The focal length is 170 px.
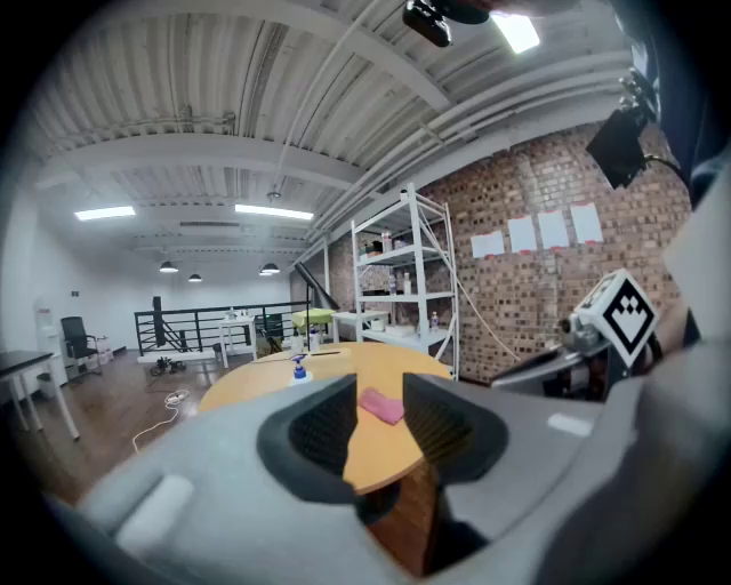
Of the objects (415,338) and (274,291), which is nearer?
(415,338)

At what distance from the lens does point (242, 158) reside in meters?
1.282

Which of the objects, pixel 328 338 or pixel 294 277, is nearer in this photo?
pixel 328 338

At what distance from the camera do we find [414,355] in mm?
822

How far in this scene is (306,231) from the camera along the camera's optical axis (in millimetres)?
4001

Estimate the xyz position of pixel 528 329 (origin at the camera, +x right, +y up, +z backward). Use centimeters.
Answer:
(129.7, -33.6, -112.7)

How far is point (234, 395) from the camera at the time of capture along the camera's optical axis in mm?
454

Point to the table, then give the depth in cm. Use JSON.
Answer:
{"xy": [247, 378], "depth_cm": 58.8}

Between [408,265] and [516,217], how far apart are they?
1293 mm

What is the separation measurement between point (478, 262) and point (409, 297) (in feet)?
2.524

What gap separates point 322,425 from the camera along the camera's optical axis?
6.6 centimetres

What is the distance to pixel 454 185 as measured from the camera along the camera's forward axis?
1588mm

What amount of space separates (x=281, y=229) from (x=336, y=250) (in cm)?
152.9

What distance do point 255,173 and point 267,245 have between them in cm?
253.9

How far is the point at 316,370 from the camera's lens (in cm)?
64.1

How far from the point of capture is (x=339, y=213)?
2900 mm

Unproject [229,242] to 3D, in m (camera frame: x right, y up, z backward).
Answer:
(-3.638, 1.186, -3.532)
